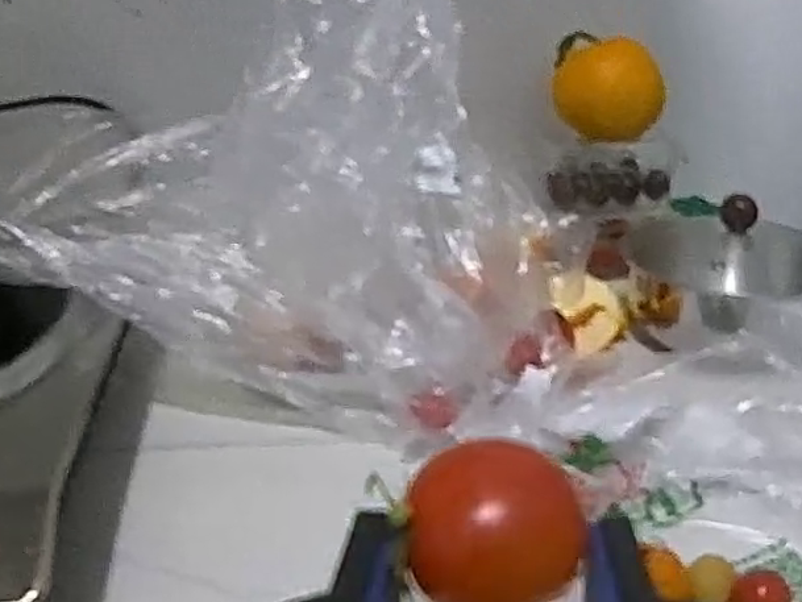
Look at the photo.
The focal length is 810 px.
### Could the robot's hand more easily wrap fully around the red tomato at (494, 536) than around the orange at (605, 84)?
Yes.

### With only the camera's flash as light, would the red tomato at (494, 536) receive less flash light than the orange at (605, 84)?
No.

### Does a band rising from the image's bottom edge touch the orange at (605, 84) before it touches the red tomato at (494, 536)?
No.

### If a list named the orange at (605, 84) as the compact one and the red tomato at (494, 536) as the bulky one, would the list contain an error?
Yes.

